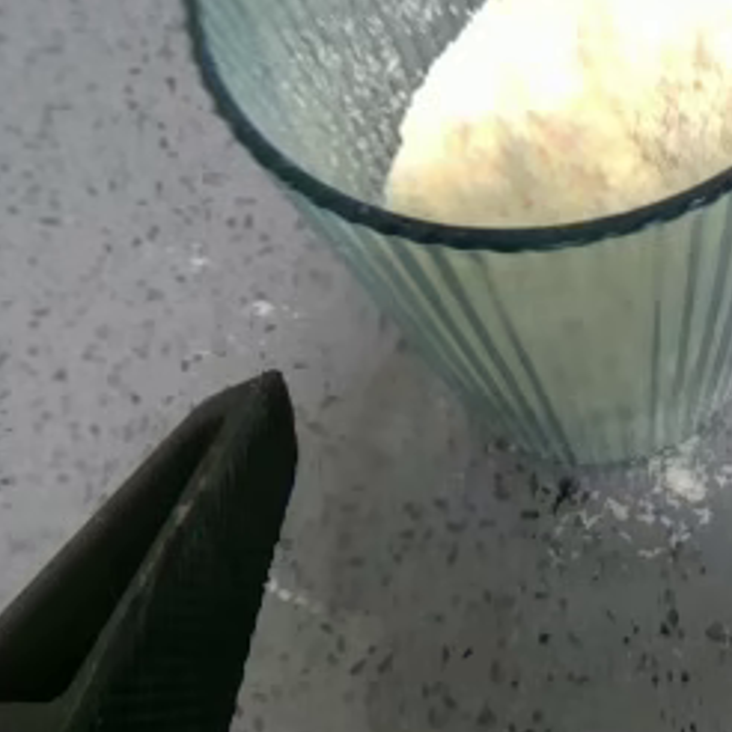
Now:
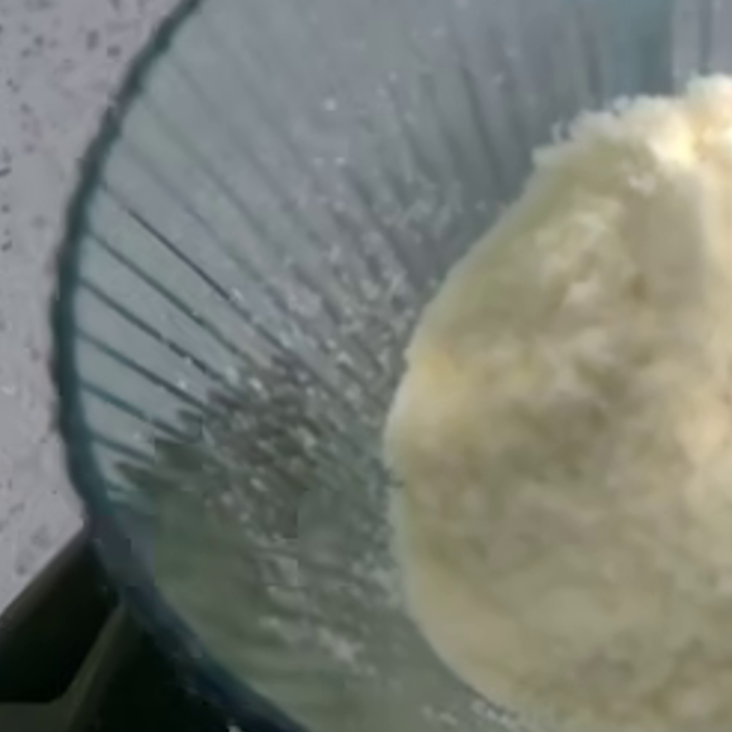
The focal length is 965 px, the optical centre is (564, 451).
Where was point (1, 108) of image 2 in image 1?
[52, 1]
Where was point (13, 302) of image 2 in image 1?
[71, 154]
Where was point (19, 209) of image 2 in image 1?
[72, 81]
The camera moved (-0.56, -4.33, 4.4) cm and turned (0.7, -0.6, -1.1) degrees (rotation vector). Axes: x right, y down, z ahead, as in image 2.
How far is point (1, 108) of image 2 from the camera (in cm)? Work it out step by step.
Same point in image 1: (52, 1)
Lens distortion: small
Without the rotation = (52, 1) rotated by (-0.7, 0.6, 1.1) degrees = (76, 8)
Shift in y = 8 - 108 = -100 px
Pixels from centre = 8 - 451 = -443 px
Depth = (focal length · move down - pixels from centre · move ahead) / shift = (965 · (-4.33) - (-443) · 4.4) / (-100) = (-4178.45 - (-1949.2)) / (-100) = -2229.25 / (-100) = 22.3 cm
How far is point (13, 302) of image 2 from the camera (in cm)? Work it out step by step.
Same point in image 1: (71, 154)
Lens distortion: small
Without the rotation = (71, 154) rotated by (-0.7, 0.6, 1.1) degrees = (91, 159)
Shift in y = 159 - 302 = -143 px
Pixels from centre = 159 - 451 = -292 px
Depth = (focal length · move down - pixels from centre · move ahead) / shift = (965 · (-4.33) - (-292) · 4.4) / (-143) = (-4178.45 - (-1284.8)) / (-143) = -2893.65 / (-143) = 20.2 cm
